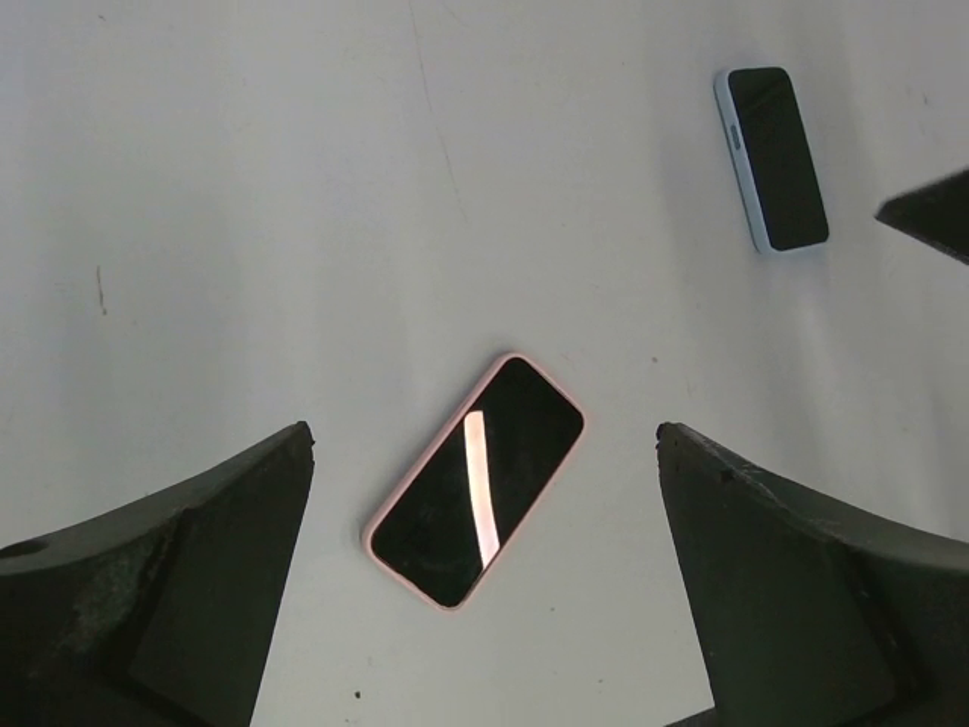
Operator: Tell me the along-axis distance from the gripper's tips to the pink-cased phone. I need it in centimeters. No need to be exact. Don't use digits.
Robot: Sixteen centimetres.
